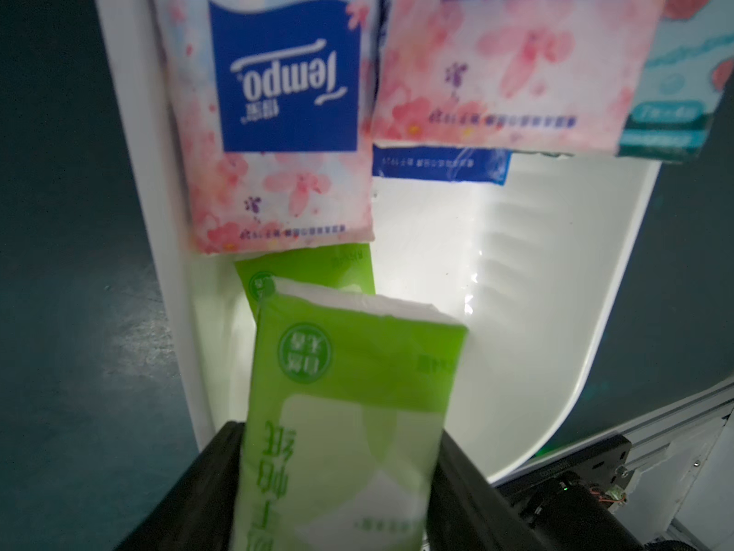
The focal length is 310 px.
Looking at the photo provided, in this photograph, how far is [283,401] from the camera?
0.211 ft

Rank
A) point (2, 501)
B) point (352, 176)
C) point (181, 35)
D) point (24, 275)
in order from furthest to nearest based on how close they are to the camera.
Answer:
point (2, 501), point (24, 275), point (352, 176), point (181, 35)

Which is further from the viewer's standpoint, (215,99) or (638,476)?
(638,476)

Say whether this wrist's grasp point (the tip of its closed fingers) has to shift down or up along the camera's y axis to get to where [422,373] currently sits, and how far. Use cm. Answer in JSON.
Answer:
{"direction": "up", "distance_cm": 2.9}

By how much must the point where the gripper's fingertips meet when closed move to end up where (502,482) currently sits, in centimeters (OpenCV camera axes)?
(12.8, 12.2, 19.4)

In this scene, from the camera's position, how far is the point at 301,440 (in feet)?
0.216

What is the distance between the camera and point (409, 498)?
7.1 cm

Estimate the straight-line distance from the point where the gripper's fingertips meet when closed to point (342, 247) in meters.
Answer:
0.057

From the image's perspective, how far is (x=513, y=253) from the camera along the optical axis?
0.549 feet

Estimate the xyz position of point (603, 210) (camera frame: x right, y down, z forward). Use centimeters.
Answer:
(9.0, -2.4, 12.9)

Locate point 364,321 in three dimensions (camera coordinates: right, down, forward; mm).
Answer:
(-1, 9, 65)

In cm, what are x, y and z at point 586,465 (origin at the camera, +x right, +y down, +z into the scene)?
(20.5, 16.8, 32.0)

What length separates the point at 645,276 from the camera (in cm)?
25.7

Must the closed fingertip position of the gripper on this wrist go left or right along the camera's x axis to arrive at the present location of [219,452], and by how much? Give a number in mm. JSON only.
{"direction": "left", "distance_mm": 27}

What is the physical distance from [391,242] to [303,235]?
8.6 cm

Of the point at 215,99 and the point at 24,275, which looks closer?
the point at 215,99

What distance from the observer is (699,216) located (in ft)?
0.834

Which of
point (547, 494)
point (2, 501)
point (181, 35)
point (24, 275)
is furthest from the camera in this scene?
point (547, 494)

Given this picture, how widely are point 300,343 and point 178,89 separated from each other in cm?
5.5

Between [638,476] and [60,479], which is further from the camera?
[638,476]

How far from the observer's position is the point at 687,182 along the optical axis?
23.4cm

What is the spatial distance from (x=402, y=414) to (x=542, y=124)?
0.063m

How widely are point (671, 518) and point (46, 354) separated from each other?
2.498 feet

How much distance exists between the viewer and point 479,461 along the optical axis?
0.181 m

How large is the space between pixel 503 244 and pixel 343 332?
0.439ft

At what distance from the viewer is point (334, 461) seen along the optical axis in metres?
0.067

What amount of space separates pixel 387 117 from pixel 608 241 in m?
0.109
